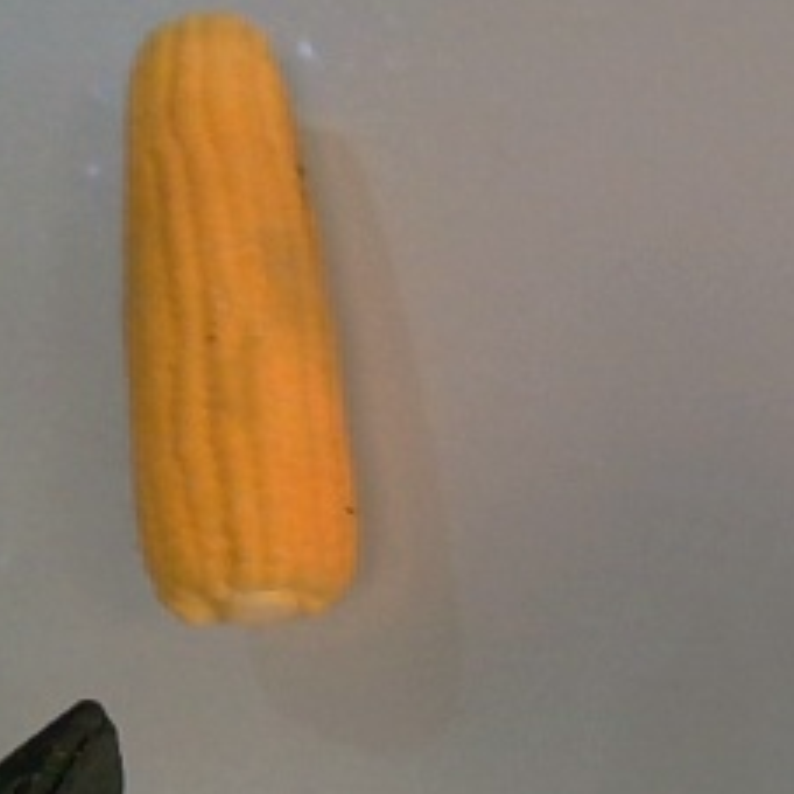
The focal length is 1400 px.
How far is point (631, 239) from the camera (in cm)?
36.8
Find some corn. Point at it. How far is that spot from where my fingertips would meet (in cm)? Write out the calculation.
Where the fingertips would meet: at (687, 763), depth ≈ 10.0 cm
Corn: at (236, 320), depth ≈ 32.0 cm
Forward = object depth − fingertip depth = 32.0 − 10.0 = 22.0 cm
Right of the fingertips ≈ -8.6 cm
Down from the fingertips ≈ -5.2 cm
Distance = √(forward² + right² + down²) = √(22.0² + (-8.6)² + (-5.2)²) = 24.2 cm
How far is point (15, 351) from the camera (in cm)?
38.4
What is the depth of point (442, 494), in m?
0.356
